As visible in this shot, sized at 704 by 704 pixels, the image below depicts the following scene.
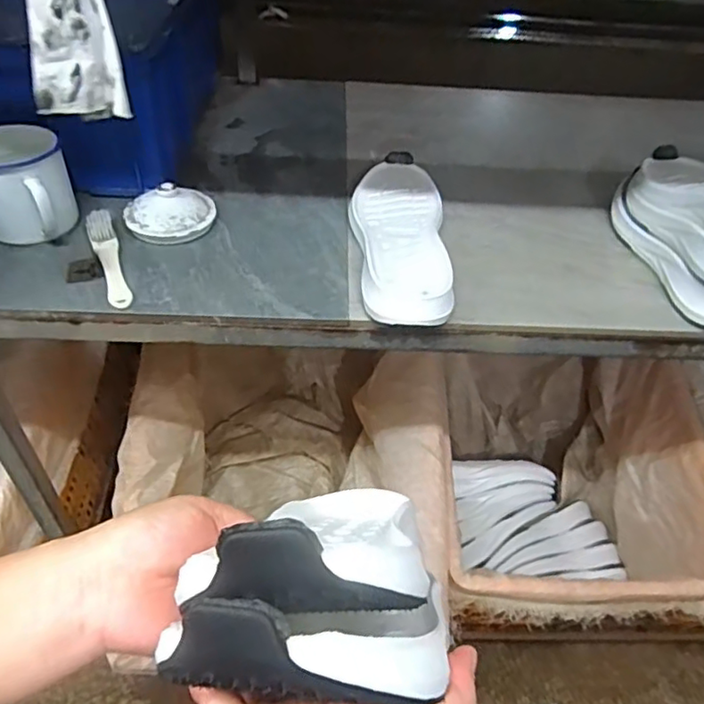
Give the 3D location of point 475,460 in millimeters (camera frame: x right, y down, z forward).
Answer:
(269, 236, 1333)

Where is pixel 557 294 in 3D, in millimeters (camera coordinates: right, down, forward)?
(226, -63, 672)

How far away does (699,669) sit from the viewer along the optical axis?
133.7 cm

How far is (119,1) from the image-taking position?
0.954 metres

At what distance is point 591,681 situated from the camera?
129.4 centimetres

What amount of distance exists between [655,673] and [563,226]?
1.094 m

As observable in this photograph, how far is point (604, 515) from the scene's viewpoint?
1325 millimetres

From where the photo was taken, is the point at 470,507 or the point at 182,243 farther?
the point at 470,507

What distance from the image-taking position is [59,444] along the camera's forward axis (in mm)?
1047

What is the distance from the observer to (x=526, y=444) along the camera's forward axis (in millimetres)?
1497

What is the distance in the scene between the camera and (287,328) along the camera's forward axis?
62.1 centimetres

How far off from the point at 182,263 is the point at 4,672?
1.537 ft

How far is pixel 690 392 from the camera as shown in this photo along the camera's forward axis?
3.665ft

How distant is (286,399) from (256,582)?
3.393 feet

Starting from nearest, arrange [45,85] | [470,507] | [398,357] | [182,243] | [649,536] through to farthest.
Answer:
[45,85] → [182,243] → [398,357] → [649,536] → [470,507]

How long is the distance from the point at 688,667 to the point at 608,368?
0.687 metres

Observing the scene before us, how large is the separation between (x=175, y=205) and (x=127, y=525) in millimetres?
474

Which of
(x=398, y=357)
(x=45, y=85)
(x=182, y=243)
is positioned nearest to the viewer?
(x=45, y=85)

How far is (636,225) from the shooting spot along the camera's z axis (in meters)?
0.725

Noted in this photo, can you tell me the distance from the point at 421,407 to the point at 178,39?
618mm

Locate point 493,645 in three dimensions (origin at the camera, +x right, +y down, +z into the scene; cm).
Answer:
(31.4, 65.3, 135.9)

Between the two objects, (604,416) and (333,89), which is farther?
(604,416)
